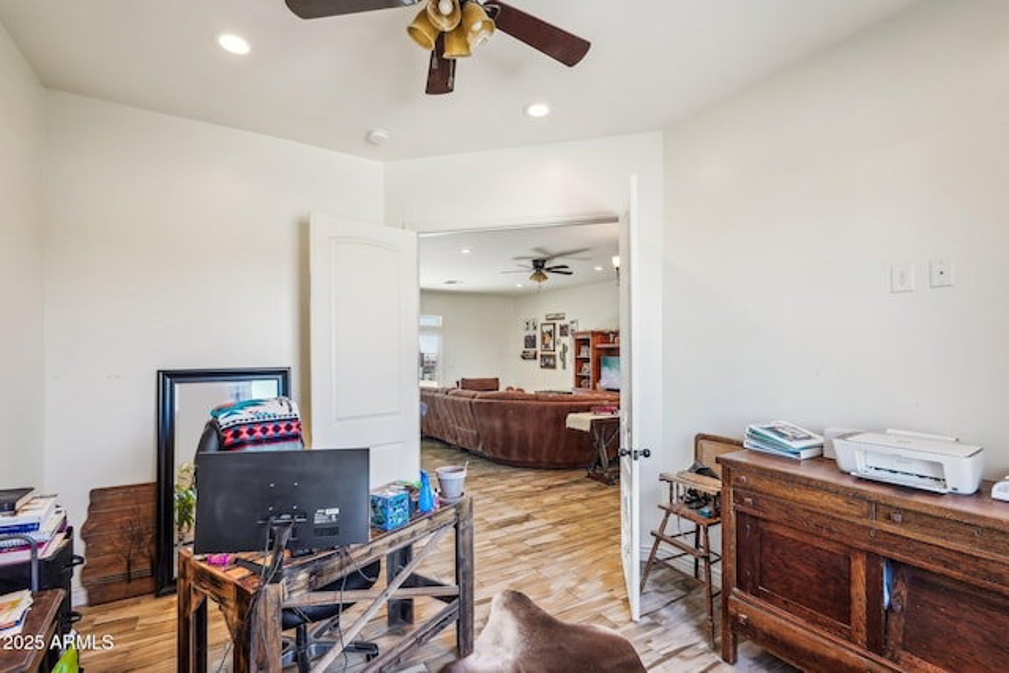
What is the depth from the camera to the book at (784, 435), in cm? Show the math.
Edge pixels: (747, 427), (823, 441)
Actual size parallel to the image plane ≈ 34.2 cm
Size in the image = √((823 - 747)² + (441 - 427)²) = 77 px
Focal length ≈ 480 px
Distance = focal length × actual size / size in the image = 480 × 34.2 / 77 = 213.2 cm
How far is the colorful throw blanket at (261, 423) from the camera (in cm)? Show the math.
Edge pixels: (210, 421), (298, 408)
Actual size parallel to the image plane ≈ 39.0 cm
Size in the image = √((298 - 210)² + (421 - 408)²) = 89 px
Distance = focal length × actual size / size in the image = 480 × 39.0 / 89 = 210.3 cm
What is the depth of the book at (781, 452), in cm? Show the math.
Edge pixels: (743, 447), (821, 453)
Actual size parallel to the image plane ≈ 34.0 cm
Size in the image = √((821 - 743)² + (453 - 447)²) = 78 px
Distance = focal length × actual size / size in the image = 480 × 34.0 / 78 = 209.2 cm
